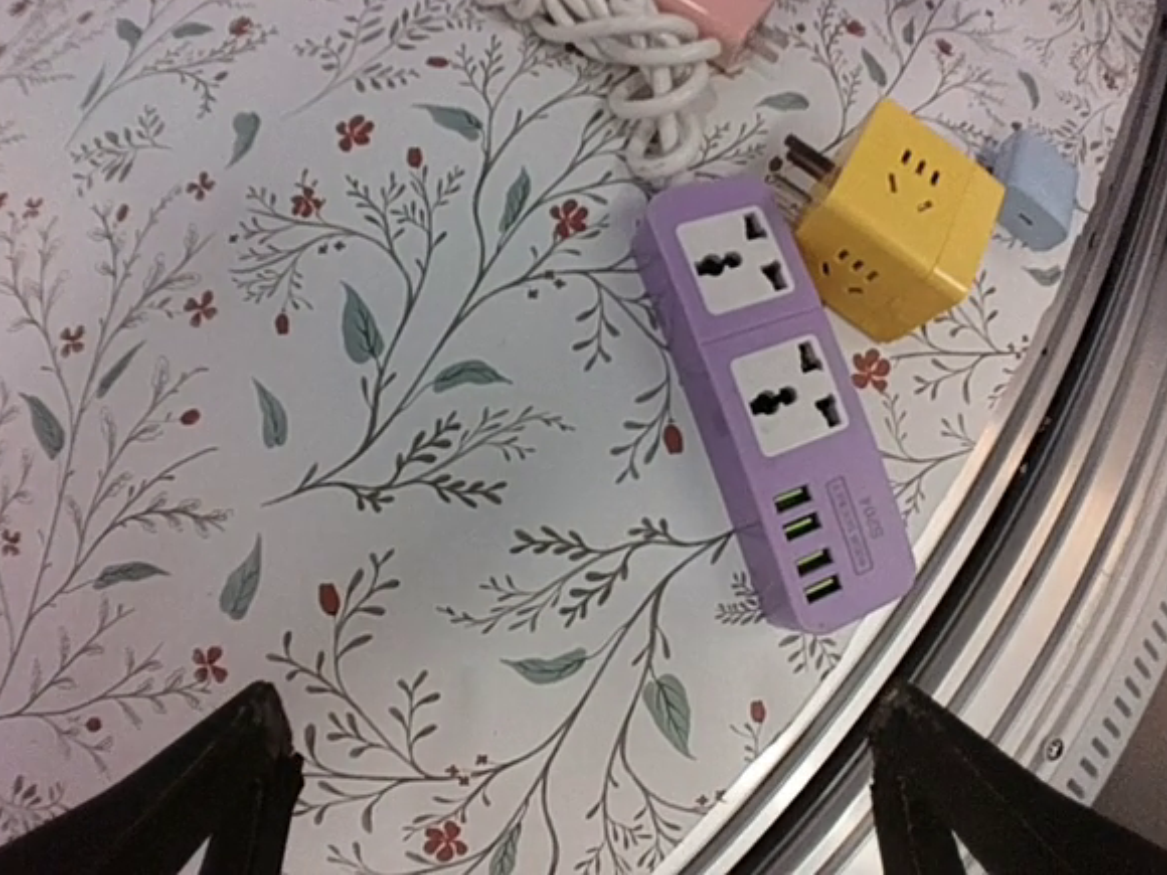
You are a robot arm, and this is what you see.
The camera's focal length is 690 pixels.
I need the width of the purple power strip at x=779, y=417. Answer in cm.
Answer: 5 cm
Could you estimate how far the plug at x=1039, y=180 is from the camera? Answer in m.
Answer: 0.26 m
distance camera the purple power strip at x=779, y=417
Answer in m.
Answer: 0.22 m
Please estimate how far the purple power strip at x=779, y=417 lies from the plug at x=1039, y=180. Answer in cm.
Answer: 18 cm
